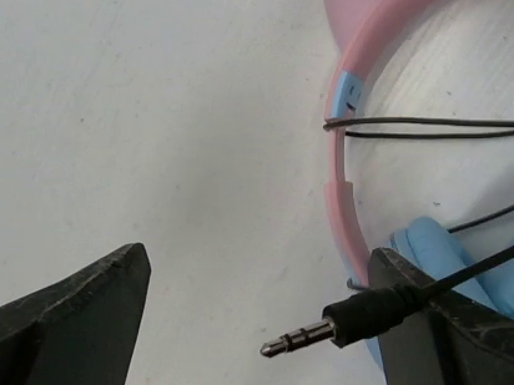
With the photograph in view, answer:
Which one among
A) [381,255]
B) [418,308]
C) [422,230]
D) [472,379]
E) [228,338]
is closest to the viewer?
[472,379]

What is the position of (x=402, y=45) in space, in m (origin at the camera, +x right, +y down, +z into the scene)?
(0.072, -0.073, 0.238)

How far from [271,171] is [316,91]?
50 mm

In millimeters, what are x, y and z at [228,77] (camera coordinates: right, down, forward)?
(-16, -65, 275)

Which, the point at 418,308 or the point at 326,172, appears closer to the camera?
the point at 418,308

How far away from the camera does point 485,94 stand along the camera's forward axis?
227 millimetres

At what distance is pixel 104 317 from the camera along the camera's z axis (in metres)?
0.11

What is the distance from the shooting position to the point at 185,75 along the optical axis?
0.935ft

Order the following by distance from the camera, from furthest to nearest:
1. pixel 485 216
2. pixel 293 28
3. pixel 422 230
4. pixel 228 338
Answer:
pixel 228 338 > pixel 293 28 > pixel 485 216 > pixel 422 230

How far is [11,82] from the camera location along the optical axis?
33.4 cm

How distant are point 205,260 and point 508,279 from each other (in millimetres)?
170

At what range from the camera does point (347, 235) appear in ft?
0.79

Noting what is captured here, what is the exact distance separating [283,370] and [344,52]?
18.2 cm

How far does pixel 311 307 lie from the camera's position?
0.27 metres

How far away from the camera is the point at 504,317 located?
8.5 centimetres

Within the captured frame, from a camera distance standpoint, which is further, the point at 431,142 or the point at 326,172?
the point at 326,172

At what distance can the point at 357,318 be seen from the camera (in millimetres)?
100

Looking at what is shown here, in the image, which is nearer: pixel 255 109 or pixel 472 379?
pixel 472 379

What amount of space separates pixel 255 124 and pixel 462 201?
0.383ft

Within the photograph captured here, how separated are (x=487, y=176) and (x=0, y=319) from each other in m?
0.21

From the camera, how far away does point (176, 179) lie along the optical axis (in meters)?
0.29

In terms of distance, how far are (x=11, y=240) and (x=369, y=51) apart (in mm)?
277

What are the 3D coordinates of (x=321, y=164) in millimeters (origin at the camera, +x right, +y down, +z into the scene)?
(35, -15, 261)
